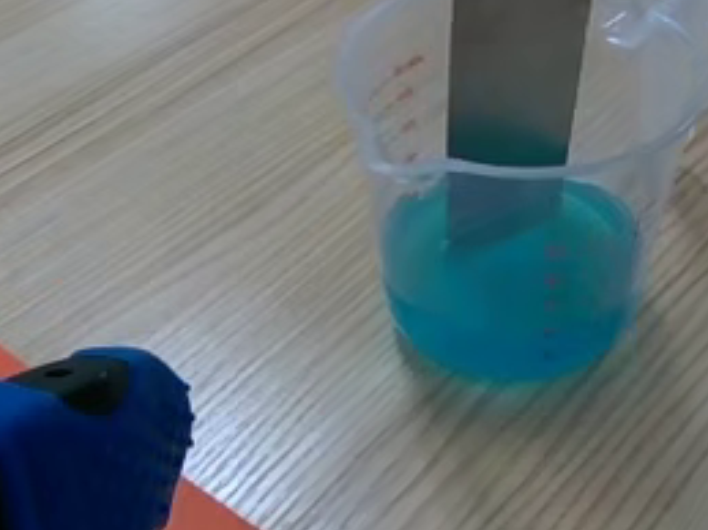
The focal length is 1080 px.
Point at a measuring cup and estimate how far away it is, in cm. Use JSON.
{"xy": [520, 301], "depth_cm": 27.8}
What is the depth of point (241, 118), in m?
0.392
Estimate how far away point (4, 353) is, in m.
0.311
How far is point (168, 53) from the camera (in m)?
0.421
